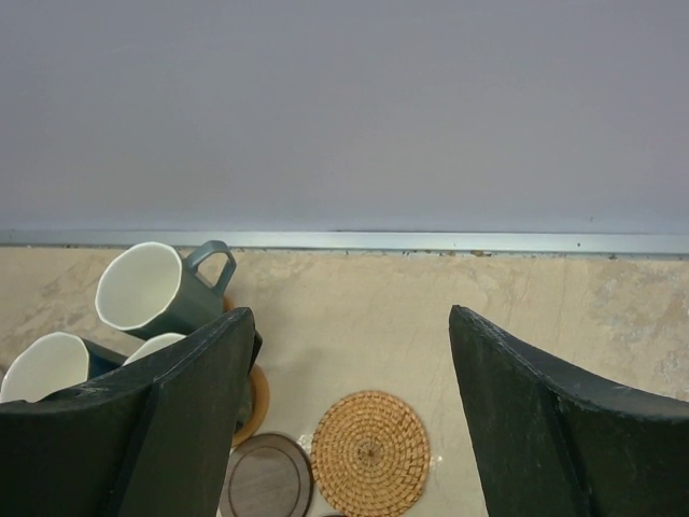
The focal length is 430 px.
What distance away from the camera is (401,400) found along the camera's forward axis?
39.4 cm

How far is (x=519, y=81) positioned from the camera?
290 millimetres

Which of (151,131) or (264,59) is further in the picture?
(151,131)

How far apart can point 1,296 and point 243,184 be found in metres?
0.383

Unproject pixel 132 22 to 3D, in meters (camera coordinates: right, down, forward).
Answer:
(-0.151, -0.167, 0.288)

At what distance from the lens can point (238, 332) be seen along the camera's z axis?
0.131 m

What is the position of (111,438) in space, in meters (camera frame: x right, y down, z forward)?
(-0.037, 0.026, 0.063)

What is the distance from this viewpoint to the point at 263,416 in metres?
0.411

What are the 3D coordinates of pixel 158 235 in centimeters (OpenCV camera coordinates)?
(-25.7, -3.9, 55.7)

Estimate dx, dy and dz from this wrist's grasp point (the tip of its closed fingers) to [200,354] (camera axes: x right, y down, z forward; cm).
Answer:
(-3.5, 0.3, -5.0)

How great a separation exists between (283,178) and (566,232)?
30.2 centimetres

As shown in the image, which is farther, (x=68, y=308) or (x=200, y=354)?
(x=68, y=308)

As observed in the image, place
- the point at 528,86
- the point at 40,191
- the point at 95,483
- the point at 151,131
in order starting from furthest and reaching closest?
the point at 40,191 → the point at 151,131 → the point at 528,86 → the point at 95,483

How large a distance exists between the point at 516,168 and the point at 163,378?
0.359 metres

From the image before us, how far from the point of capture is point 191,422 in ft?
0.308

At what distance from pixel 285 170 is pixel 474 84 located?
0.650ft

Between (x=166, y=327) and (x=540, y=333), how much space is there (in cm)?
33.8

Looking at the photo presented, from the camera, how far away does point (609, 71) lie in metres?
0.274

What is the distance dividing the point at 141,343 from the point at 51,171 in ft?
0.717

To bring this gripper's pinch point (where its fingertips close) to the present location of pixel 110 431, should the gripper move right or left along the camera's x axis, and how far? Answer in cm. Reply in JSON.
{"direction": "left", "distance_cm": 3.5}

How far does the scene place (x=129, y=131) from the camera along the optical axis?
394mm

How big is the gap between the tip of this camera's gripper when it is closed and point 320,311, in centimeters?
30.4

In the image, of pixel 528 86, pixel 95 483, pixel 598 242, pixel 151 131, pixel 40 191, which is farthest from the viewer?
pixel 40 191

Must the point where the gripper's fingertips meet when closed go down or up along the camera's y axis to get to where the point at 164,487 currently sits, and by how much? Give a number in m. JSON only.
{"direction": "down", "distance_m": 0.025}

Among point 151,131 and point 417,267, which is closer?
point 151,131

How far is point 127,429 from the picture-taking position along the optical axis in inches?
2.67

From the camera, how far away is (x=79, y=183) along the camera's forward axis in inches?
19.25
